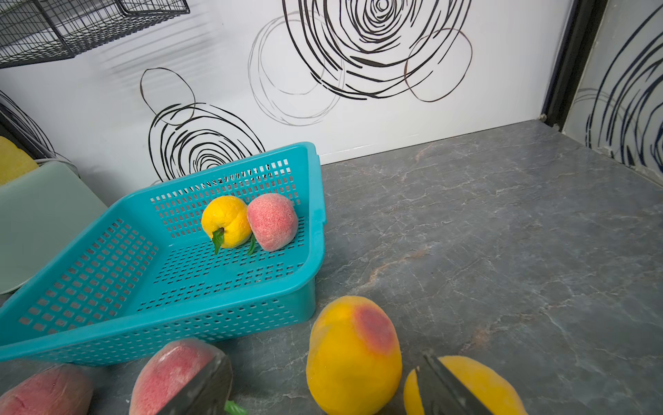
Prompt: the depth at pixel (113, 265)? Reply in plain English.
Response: From the viewpoint of this photo, pixel (113, 265) is 13.7 inches away.

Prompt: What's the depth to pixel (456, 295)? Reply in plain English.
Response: The depth of pixel (456, 295) is 9.4 inches.

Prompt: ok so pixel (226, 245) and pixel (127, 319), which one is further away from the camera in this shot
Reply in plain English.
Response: Between pixel (226, 245) and pixel (127, 319), the more distant from the lens is pixel (226, 245).

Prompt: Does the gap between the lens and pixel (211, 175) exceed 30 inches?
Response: No

